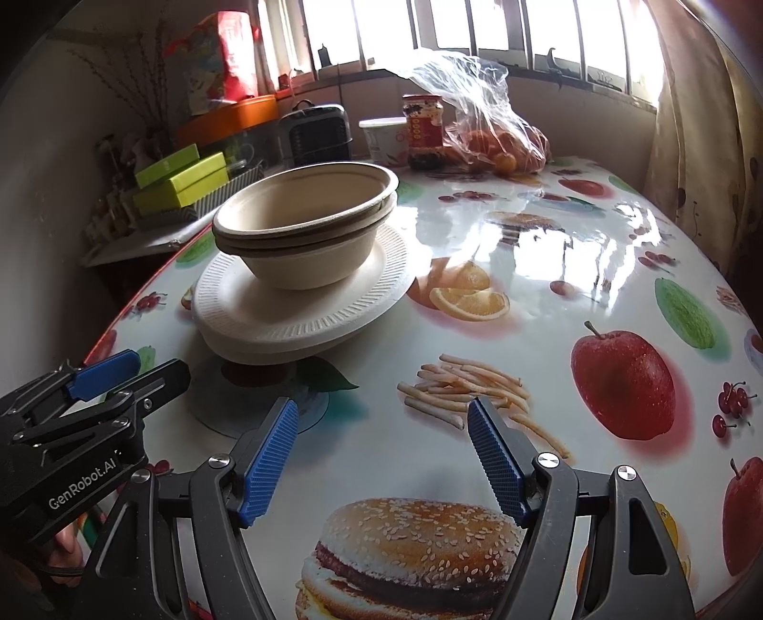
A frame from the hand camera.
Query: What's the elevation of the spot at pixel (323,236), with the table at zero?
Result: It's 6.6 centimetres up.
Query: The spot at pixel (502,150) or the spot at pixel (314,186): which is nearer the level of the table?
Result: The spot at pixel (502,150) is lower.
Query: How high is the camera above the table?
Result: It's 13.0 centimetres up.
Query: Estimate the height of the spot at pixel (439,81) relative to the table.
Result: Its height is 16.0 centimetres.
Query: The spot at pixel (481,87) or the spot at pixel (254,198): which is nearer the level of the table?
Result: It's the spot at pixel (254,198).
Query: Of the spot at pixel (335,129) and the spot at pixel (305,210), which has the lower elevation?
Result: The spot at pixel (305,210) is lower.
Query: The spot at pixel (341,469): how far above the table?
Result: Its height is 0.0 centimetres.
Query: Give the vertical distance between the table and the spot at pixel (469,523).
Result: It's 0.0 centimetres up.
